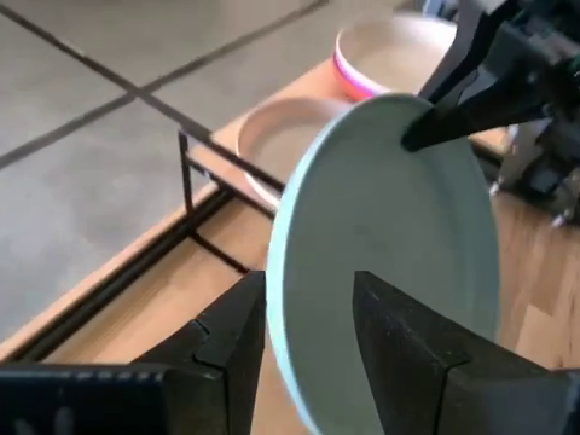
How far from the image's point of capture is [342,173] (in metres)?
0.196

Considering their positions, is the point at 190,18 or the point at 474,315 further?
the point at 190,18

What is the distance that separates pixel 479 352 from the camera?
0.064m

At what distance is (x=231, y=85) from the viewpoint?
233.3cm

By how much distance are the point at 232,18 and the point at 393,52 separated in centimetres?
275.4

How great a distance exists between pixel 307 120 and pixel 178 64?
221.7cm

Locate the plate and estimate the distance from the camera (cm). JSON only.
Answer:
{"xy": [398, 242], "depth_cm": 22.6}

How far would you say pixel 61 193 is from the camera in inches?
62.83

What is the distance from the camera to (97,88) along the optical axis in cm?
210.9

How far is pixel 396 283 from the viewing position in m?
0.220

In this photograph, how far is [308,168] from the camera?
0.515ft

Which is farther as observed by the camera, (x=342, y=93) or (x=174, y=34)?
(x=174, y=34)

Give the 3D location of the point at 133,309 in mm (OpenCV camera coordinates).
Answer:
(-176, 104, 434)

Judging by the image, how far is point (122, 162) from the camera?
176.8cm

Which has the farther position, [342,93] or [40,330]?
[342,93]

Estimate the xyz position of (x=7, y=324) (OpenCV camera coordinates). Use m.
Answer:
(-0.905, 0.343, 1.214)

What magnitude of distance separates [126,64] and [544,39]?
8.323 feet

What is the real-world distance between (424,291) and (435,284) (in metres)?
0.011
